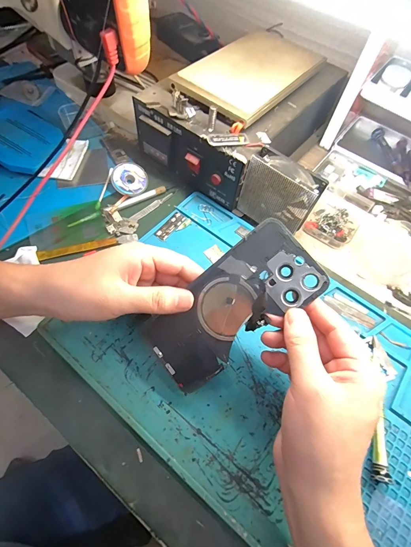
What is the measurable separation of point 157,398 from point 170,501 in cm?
7.6

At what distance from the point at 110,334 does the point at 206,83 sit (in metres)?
0.307

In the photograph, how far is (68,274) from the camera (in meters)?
0.222

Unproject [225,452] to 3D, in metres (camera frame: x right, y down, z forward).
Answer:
(0.017, 0.153, 0.244)

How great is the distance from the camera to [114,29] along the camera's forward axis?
0.244 metres

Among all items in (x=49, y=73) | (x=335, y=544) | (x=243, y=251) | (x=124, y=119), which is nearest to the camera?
(x=335, y=544)

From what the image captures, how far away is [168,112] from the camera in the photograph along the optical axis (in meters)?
0.324

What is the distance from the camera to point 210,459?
0.241m

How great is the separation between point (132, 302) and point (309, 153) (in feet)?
1.249

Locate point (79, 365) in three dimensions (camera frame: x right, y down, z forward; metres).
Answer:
(-0.119, 0.087, 0.270)

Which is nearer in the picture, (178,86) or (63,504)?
(178,86)

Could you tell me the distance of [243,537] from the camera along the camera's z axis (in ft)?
0.709

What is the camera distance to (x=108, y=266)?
0.227 metres

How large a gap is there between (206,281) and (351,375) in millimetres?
128

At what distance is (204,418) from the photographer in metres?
0.256

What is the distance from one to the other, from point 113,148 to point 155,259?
0.850 feet

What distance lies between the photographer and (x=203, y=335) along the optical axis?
247 millimetres

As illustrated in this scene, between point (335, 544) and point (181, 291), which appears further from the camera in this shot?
point (181, 291)

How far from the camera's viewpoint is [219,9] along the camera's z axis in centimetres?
52.1

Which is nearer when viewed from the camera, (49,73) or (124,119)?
(124,119)

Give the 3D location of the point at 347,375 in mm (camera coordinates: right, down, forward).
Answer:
(97, 70, 195)

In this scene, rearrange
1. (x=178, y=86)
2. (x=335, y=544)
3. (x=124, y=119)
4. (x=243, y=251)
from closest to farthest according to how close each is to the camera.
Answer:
(x=335, y=544) < (x=243, y=251) < (x=178, y=86) < (x=124, y=119)

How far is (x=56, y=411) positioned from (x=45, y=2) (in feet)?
1.382
